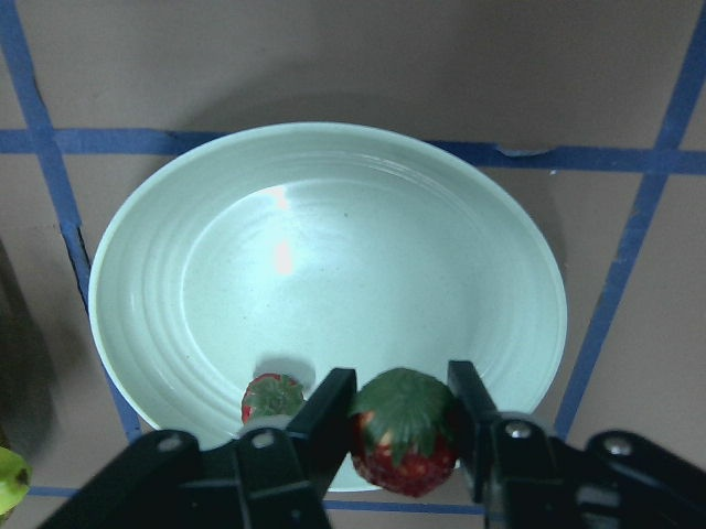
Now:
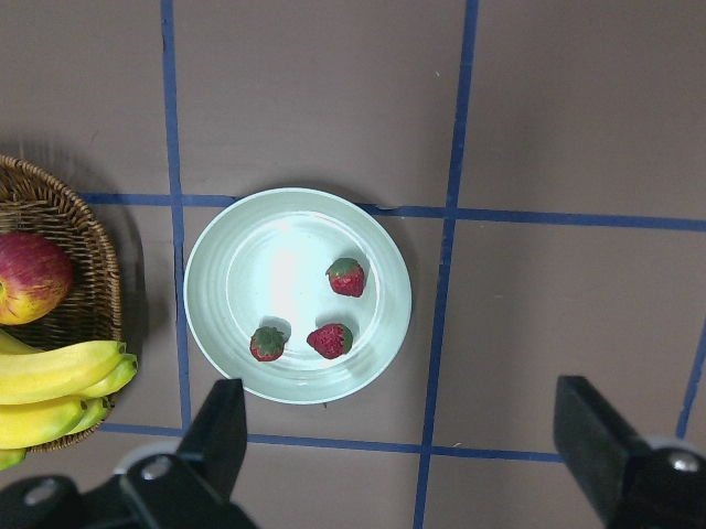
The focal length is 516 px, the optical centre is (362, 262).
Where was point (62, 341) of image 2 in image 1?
out of view
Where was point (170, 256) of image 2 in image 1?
[61, 253]
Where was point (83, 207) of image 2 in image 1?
out of view
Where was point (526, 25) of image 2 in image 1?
out of view
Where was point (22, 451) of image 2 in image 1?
out of view
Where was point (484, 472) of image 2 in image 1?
out of view
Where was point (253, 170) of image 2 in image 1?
[209, 68]
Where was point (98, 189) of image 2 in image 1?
out of view
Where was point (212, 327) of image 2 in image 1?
[166, 379]
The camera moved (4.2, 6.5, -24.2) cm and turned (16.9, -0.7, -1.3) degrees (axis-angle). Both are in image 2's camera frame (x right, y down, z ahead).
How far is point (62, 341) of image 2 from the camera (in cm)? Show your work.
In image 1: out of view, so can't triangulate
Estimated depth ≈ 48.3 cm
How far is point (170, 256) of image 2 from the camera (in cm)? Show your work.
In image 1: (61, 253)
Lens distortion: small
Corrected for the turn = (61, 253) rotated by (-16.9, 0.7, 1.3) degrees = (57, 401)
Parallax in y = 401 - 256 = 145 px
Pixels from centre = 401 - 262 = 139 px
Depth = (focal length · move down - pixels from centre · move ahead) / parallax = (516 · 6.5 - 139 · (-24.2)) / 145 = (3354 - (-3363.8)) / 145 = 6717.8 / 145 = 46.3 cm
